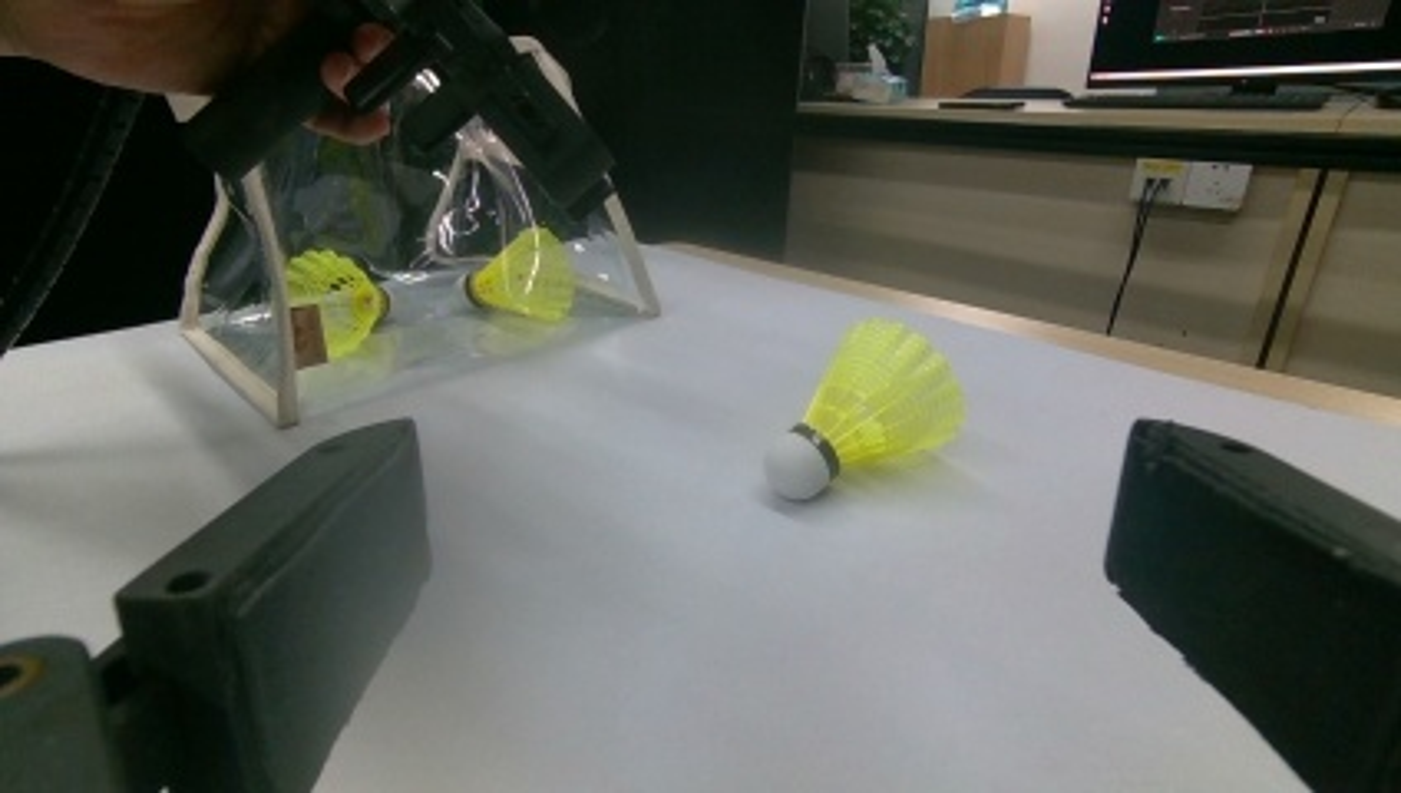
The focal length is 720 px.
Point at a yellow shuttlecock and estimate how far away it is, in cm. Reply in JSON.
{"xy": [887, 401], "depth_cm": 29.1}
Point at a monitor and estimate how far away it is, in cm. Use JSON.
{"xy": [1247, 44], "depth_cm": 123.8}
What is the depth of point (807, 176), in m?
1.608
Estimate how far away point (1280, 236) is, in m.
1.033
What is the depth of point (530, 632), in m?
0.224
